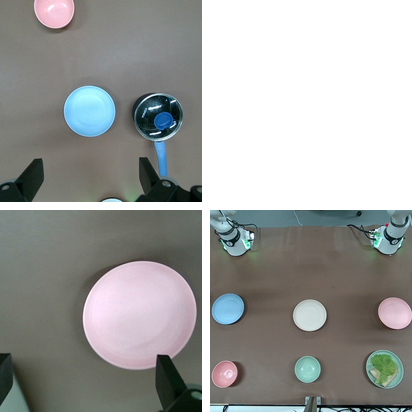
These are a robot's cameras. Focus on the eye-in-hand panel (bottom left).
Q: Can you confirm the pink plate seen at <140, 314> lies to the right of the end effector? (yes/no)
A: yes
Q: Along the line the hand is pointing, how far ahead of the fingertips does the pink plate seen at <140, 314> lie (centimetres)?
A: 28
